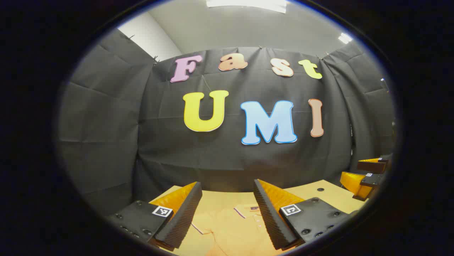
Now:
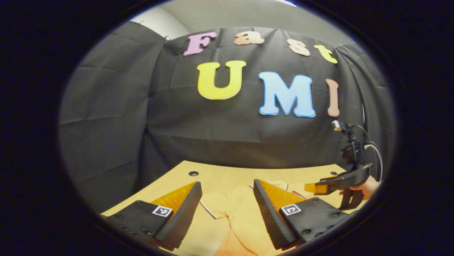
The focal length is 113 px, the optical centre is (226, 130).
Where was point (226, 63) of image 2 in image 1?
[210, 93]
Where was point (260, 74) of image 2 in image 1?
[242, 105]
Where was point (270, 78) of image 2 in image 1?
[251, 108]
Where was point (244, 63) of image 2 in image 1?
[226, 93]
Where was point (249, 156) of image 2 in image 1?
[234, 182]
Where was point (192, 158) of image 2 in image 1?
[181, 184]
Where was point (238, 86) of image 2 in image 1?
[221, 118]
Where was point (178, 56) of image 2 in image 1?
[166, 82]
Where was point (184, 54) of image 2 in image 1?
[171, 80]
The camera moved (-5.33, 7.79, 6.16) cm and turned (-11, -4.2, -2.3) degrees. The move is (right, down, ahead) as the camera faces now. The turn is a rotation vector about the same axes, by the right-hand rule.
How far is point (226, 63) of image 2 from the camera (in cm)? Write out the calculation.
Same point in image 1: (210, 93)
Lens distortion: too large to triangulate
Depth by eye ≈ 73.6 cm
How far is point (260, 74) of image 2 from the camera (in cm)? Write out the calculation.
Same point in image 1: (242, 105)
Lens distortion: too large to triangulate
Depth by eye ≈ 67.9 cm
